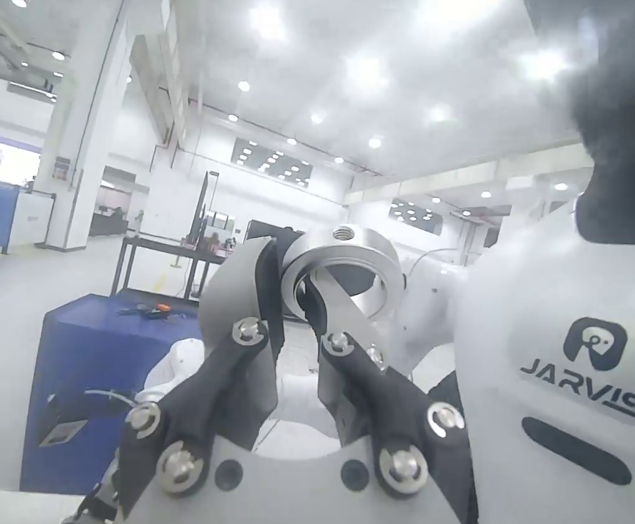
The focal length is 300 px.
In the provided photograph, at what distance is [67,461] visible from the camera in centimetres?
101.8

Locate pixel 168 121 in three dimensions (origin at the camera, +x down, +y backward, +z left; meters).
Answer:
(-3.474, -7.070, 3.677)

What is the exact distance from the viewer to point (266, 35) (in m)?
5.14

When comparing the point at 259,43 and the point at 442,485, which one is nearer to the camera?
the point at 442,485

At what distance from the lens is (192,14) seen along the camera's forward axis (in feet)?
16.43

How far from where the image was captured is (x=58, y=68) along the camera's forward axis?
5.61 m

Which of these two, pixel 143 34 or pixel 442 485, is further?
pixel 143 34

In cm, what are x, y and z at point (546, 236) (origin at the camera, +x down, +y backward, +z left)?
(-2.3, -27.8, -20.8)

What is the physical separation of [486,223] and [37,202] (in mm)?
9707

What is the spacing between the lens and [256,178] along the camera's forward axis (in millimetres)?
7471

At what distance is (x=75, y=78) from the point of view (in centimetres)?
487.3

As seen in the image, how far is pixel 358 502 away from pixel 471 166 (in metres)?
7.88

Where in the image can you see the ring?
(339, 269)

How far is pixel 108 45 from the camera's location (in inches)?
191.22

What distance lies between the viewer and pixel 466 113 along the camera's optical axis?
18.375 ft

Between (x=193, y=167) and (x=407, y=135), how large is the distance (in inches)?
195.75

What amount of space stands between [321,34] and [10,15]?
595.2 cm

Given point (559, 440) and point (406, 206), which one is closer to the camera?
point (559, 440)
